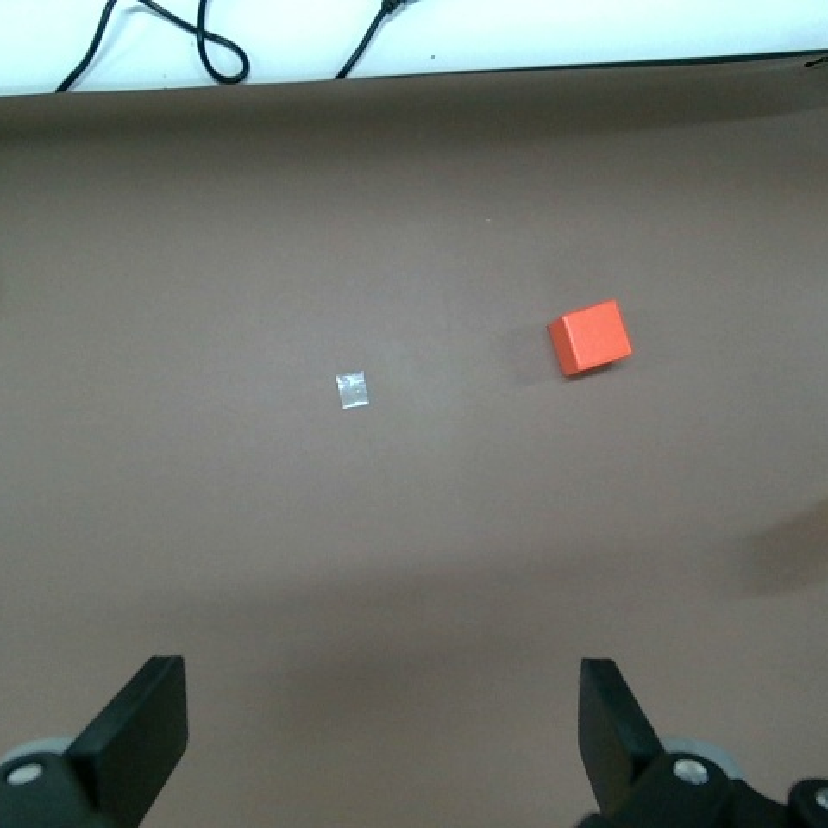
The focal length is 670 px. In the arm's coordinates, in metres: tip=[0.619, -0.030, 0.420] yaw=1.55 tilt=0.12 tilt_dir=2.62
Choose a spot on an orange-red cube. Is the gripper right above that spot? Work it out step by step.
Orange-red cube: at (587, 335)
Going straight down, the gripper lands at: (389, 500)
Error right in the picture ≈ 0.169 m
Error up in the picture ≈ 0.138 m
Picture right, in the arm's axes = (cos(yaw), sin(yaw)) = (cos(1.55), sin(1.55)) = (0.021, 1.000)
Picture up, in the arm's axes = (-sin(yaw), cos(yaw)) = (-1.000, 0.021)
Move = error right × picture right + error up × picture up = 0.169 × (0.021, 1.000) + 0.138 × (-1.000, 0.021) = (-0.134, 0.172) m
Goal = tip + move = (0.619, -0.030) + (-0.134, 0.172) = (0.485, 0.142) m
Distance to move = √((-0.134)² + 0.172²) = 0.218 m
Lined up (within 0.02 m)? 0.218 ≥ 0.02, so no
